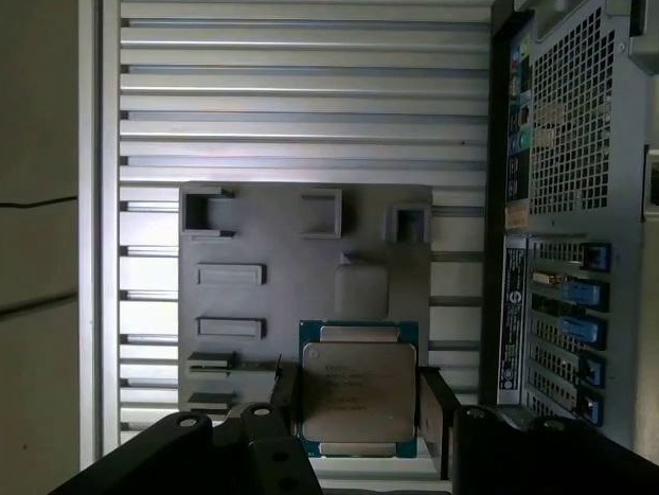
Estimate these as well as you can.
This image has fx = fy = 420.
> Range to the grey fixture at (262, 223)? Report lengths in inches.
Approx. 14 in.
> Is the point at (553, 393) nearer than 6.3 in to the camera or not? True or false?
False.
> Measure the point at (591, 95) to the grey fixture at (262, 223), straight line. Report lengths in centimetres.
Approx. 25 cm.
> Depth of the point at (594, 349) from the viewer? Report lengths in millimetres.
Approx. 224 mm.
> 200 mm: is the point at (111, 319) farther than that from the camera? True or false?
True.
